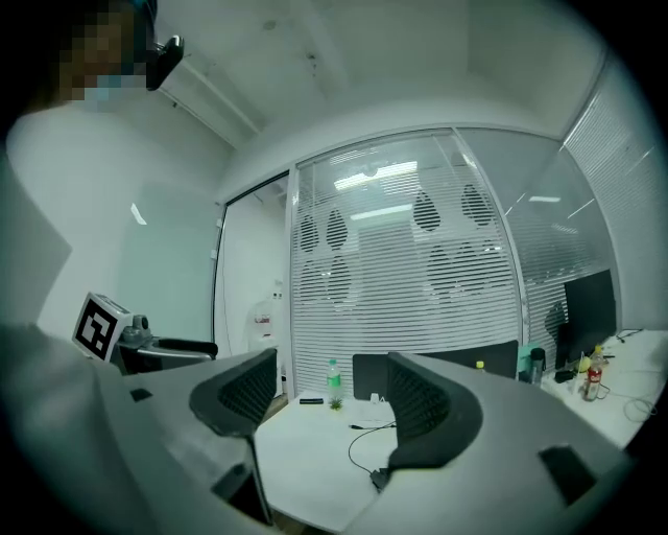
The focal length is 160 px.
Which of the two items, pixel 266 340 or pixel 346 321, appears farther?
pixel 266 340

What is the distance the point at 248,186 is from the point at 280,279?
57.23 inches

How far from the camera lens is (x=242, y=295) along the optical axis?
1766 millimetres

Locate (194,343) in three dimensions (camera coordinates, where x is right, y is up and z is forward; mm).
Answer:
(-226, -114, 192)

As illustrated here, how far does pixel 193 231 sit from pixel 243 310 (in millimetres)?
1063

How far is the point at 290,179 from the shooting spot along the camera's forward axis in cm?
108.2

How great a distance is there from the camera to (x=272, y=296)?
221.5 cm

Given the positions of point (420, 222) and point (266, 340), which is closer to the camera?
point (420, 222)

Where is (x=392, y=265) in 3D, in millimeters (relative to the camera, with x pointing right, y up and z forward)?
(302, 35, 785)

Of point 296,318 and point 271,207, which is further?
point 271,207

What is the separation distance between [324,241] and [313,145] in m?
0.849

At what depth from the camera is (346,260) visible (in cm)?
88.1

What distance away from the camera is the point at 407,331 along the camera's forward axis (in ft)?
2.243

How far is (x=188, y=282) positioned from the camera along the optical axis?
1026 mm

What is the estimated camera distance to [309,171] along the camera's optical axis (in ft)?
3.513

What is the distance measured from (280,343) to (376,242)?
1838 millimetres

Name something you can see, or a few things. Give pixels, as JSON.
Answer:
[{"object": "mouse", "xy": [377, 481]}]

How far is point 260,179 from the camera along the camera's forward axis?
3.976ft
